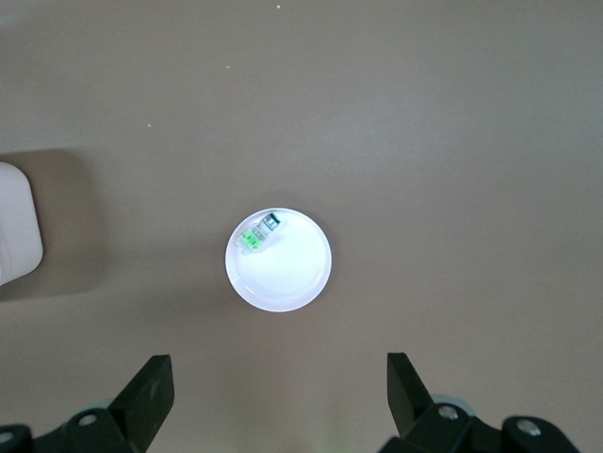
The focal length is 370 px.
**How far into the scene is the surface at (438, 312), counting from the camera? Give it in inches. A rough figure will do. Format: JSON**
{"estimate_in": 26}

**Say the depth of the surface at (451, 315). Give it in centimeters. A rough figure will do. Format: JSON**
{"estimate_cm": 67}

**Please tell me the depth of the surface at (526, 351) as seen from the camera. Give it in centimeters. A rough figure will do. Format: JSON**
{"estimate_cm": 68}

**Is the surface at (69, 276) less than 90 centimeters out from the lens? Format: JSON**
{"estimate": true}

